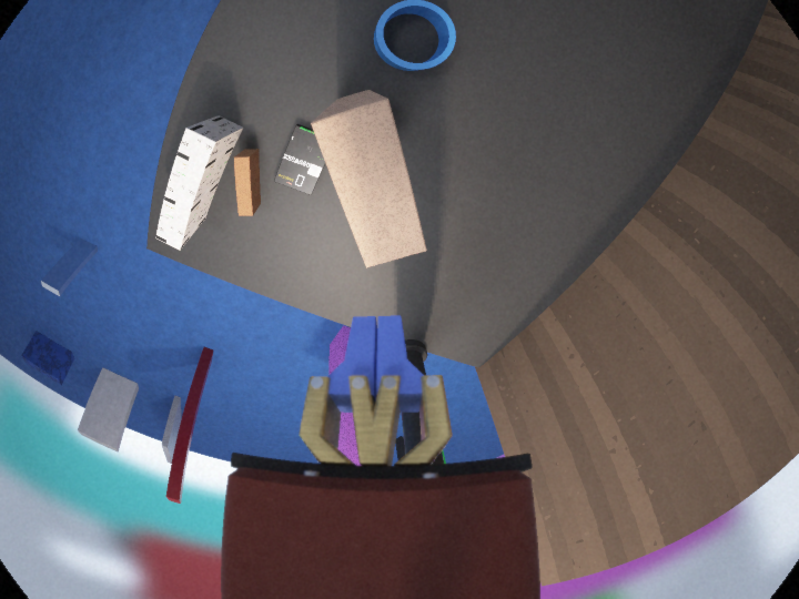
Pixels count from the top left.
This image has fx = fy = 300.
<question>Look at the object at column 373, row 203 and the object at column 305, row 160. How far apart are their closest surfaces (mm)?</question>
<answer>19 millimetres</answer>
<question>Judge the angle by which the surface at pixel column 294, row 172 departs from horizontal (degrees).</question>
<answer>0 deg</answer>
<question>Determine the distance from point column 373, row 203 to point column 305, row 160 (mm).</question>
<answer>258 millimetres</answer>
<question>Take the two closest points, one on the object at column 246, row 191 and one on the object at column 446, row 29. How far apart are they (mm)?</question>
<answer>205 millimetres</answer>
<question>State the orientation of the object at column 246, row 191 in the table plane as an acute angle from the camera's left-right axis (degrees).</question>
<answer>80 deg</answer>
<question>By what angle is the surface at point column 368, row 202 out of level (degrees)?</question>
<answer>0 deg</answer>
